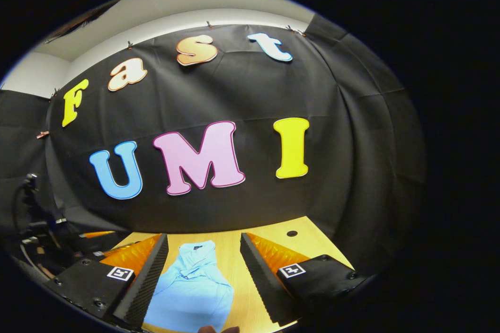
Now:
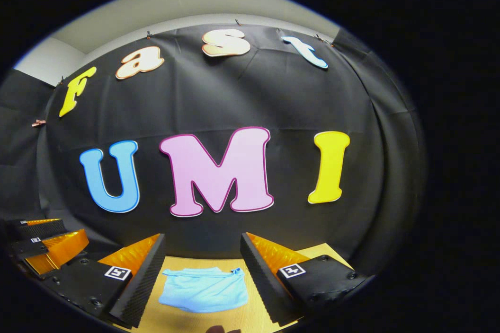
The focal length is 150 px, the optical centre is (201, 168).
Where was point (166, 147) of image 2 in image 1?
[158, 143]
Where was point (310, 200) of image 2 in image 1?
[278, 175]
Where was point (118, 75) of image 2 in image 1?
[110, 87]
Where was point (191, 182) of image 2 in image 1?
[180, 167]
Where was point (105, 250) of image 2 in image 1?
[117, 236]
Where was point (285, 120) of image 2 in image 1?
[248, 113]
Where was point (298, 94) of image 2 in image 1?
[259, 90]
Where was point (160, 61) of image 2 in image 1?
[143, 72]
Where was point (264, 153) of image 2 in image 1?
[232, 141]
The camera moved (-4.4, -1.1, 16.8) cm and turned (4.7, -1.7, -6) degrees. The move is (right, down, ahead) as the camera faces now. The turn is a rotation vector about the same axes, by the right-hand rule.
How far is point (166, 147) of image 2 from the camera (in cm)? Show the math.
Match in image 1: (158, 143)
Lens distortion: small
With the camera's turn undone = (158, 143) rotated by (-4.7, 1.7, 6) degrees = (165, 152)
Disparity in y = 152 - 147 = 5 px, too small to triangulate
Estimated depth: about 49.2 cm
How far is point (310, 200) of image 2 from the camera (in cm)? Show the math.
Match in image 1: (278, 175)
Lens distortion: too large to triangulate
Estimated depth: about 44.6 cm
